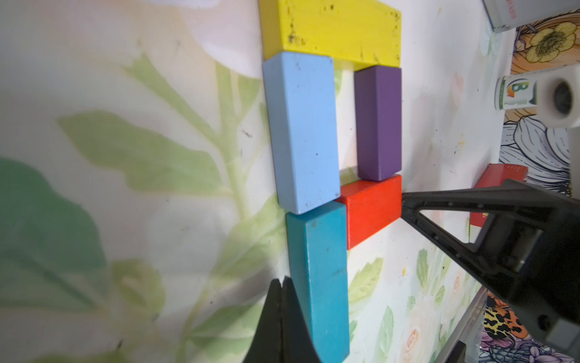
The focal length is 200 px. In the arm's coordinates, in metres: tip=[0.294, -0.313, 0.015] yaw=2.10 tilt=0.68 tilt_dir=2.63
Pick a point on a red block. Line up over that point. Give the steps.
Red block: at (370, 210)
Spot straight below the gripper: (274, 280)
Gap right in the image ≈ 0.060 m
Gap up in the image ≈ 0.026 m
Image right, in the arm's axes = (cos(yaw), sin(yaw)) = (cos(2.10), sin(2.10)) = (-0.505, 0.863)
Image up, in the arm's axes = (-sin(yaw), cos(yaw)) = (-0.863, -0.505)
Move = gap right × image right + gap up × image up = 0.060 × (-0.505, 0.863) + 0.026 × (-0.863, -0.505) = (-0.053, 0.039) m
Target = tip + move = (0.294, -0.313) + (-0.053, 0.039) = (0.241, -0.274) m
Length of the move = √((-0.053)² + 0.039²) = 0.066 m
Lined up to begin with (within 0.02 m)? 0.066 ≥ 0.02, so no
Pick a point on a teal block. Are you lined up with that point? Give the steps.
Teal block: at (320, 283)
Spot straight below the gripper: (274, 280)
Gap right in the image ≈ 0.019 m
Gap up in the image ≈ -0.002 m
Image right, in the arm's axes = (cos(yaw), sin(yaw)) = (cos(2.10), sin(2.10)) = (-0.505, 0.863)
Image up, in the arm's axes = (-sin(yaw), cos(yaw)) = (-0.863, -0.505)
Move = gap right × image right + gap up × image up = 0.019 × (-0.505, 0.863) + (-0.002) × (-0.863, -0.505) = (-0.008, 0.017) m
Target = tip + move = (0.294, -0.313) + (-0.008, 0.017) = (0.286, -0.296) m
Length of the move = √((-0.008)² + 0.017²) = 0.019 m
Lined up (within 0.02 m)? 0.019 < 0.02, so yes
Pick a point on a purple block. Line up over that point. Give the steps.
Purple block: at (378, 122)
Spot straight below the gripper: (274, 280)
Gap right in the image ≈ 0.065 m
Gap up in the image ≈ 0.075 m
Image right, in the arm's axes = (cos(yaw), sin(yaw)) = (cos(2.10), sin(2.10)) = (-0.505, 0.863)
Image up, in the arm's axes = (-sin(yaw), cos(yaw)) = (-0.863, -0.505)
Move = gap right × image right + gap up × image up = 0.065 × (-0.505, 0.863) + 0.075 × (-0.863, -0.505) = (-0.098, 0.018) m
Target = tip + move = (0.294, -0.313) + (-0.098, 0.018) = (0.196, -0.295) m
Length of the move = √((-0.098)² + 0.018²) = 0.100 m
Lined up to begin with (within 0.02 m)? 0.100 ≥ 0.02, so no
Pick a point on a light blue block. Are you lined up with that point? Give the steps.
Light blue block: at (303, 132)
Spot straight below the gripper: (274, 280)
Gap right in the image ≈ 0.007 m
Gap up in the image ≈ 0.068 m
Image right, in the arm's axes = (cos(yaw), sin(yaw)) = (cos(2.10), sin(2.10)) = (-0.505, 0.863)
Image up, in the arm's axes = (-sin(yaw), cos(yaw)) = (-0.863, -0.505)
Move = gap right × image right + gap up × image up = 0.007 × (-0.505, 0.863) + 0.068 × (-0.863, -0.505) = (-0.062, -0.028) m
Target = tip + move = (0.294, -0.313) + (-0.062, -0.028) = (0.232, -0.341) m
Length of the move = √((-0.062)² + (-0.028)²) = 0.068 m
Lined up (within 0.02 m)? 0.068 ≥ 0.02, so no
